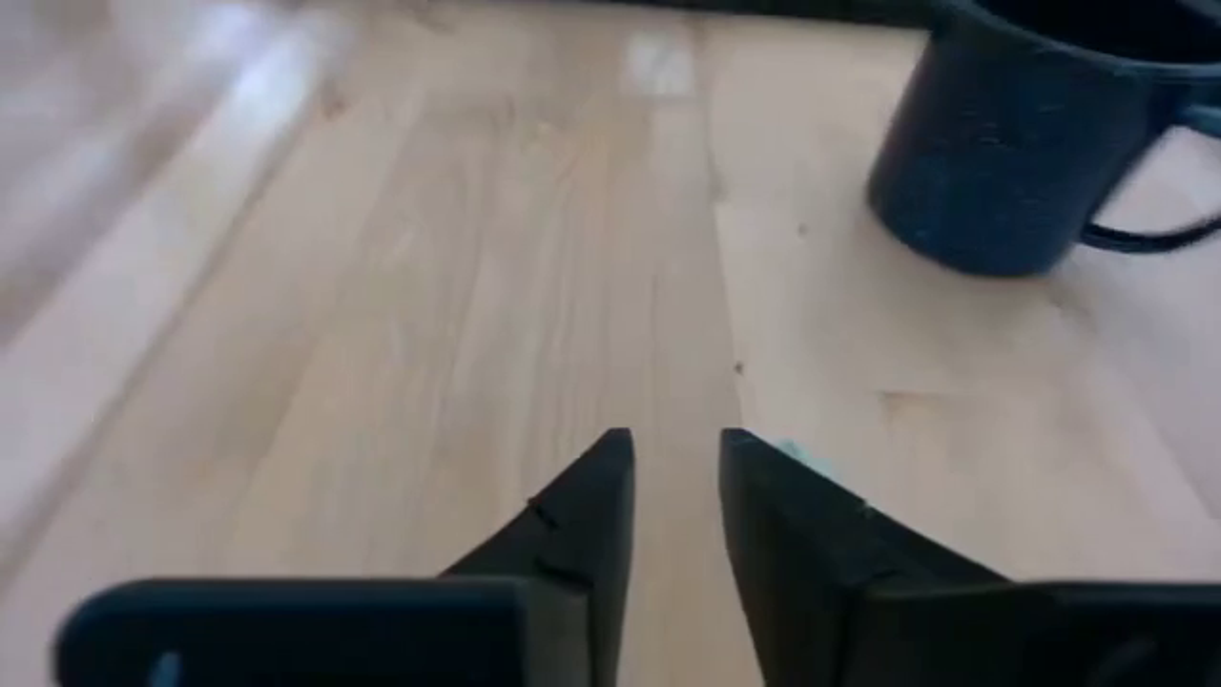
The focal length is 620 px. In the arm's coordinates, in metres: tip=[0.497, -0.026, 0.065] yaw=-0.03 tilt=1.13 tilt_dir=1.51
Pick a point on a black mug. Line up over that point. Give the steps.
Black mug: pixel (1054, 84)
Where the gripper would land: (641, 598)
Offset right in the image ≈ 0.127 m
Offset up in the image ≈ 0.129 m
Image right, in the arm's axes = (cos(yaw), sin(yaw)) = (cos(-0.03), sin(-0.03)) = (1.000, -0.030)
Image up, in the arm's axes = (-sin(yaw), cos(yaw)) = (0.030, 1.000)
Move = offset right · image right + offset up · image up = 0.127 · (1.000, -0.030) + 0.129 · (0.030, 1.000) = (0.131, 0.125) m
Target = tip + move = (0.497, -0.026) + (0.131, 0.125) = (0.628, 0.099) m
Length of the move = √(0.131² + 0.125²) = 0.181 m
Lined up before the move (within 0.02 m)? 0.181 ≥ 0.02, so no
